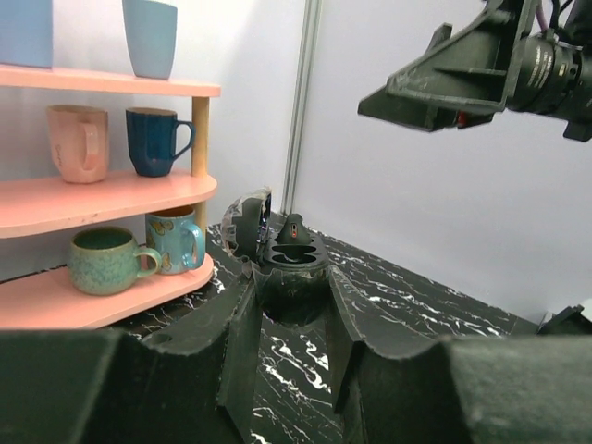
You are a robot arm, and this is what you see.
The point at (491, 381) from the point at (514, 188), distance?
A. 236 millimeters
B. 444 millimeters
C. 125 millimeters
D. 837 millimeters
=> D
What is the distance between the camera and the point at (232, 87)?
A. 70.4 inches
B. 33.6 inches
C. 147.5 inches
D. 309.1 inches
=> B
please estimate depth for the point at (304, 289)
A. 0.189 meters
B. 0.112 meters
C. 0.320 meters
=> B
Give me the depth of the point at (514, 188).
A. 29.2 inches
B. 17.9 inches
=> A
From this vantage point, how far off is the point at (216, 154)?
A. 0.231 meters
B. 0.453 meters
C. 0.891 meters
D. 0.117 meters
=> C
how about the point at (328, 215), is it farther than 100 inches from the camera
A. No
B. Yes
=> A
